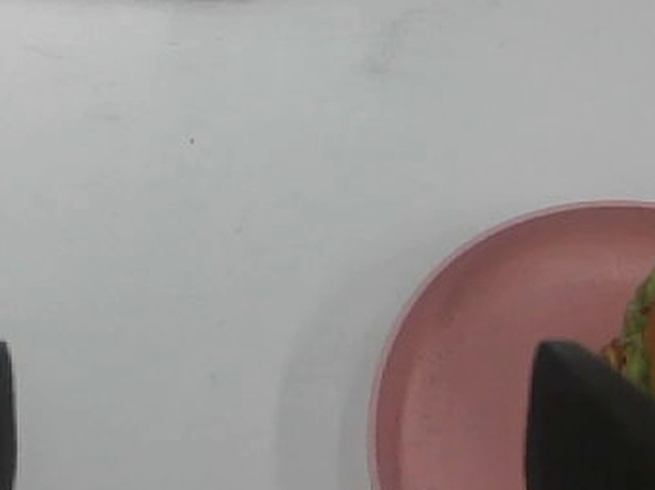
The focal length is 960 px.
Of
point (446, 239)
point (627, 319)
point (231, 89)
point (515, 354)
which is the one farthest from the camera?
point (231, 89)

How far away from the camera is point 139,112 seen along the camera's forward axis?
0.479 metres

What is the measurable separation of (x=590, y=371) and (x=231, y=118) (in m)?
0.379

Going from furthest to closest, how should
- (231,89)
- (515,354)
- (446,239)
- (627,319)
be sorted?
(231,89)
(446,239)
(515,354)
(627,319)

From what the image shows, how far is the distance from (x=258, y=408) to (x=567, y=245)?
13.9cm

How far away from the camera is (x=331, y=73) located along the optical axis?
49.3cm

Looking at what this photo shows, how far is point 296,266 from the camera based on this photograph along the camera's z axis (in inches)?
16.63

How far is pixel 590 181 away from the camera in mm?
448

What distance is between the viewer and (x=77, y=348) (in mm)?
400

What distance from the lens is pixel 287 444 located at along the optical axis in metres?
0.376

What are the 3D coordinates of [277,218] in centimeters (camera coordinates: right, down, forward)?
(-2.3, -1.2, 43.8)

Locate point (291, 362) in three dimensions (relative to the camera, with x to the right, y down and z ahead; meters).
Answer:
(-0.015, 0.047, 0.396)

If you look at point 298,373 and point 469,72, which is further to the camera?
point 469,72

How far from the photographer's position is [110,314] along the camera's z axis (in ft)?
1.345

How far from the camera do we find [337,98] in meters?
0.482

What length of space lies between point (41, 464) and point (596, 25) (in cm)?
35.1

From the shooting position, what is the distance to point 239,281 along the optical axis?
41.8cm

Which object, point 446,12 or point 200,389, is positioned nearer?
point 200,389

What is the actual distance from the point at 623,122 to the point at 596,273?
0.361 ft

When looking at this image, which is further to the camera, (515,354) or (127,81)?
(127,81)

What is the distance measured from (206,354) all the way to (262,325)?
0.086ft

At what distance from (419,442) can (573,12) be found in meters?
0.271

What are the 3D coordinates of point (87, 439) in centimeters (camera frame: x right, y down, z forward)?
(-9.4, 7.5, 37.8)
